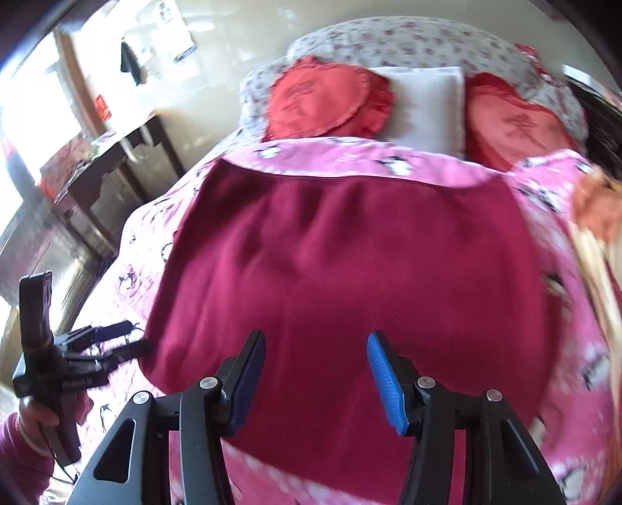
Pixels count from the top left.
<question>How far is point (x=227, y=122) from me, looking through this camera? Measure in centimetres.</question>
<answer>116.3 centimetres</answer>
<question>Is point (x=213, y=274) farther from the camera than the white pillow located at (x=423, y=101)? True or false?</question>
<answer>false</answer>
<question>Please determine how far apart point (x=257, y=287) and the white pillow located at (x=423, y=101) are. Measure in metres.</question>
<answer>0.622 metres</answer>
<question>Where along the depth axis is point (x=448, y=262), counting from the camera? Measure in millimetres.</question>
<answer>166 millimetres</answer>
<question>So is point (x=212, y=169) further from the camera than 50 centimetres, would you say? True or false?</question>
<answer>false</answer>
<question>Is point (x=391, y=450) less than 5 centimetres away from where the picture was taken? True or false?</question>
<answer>false</answer>
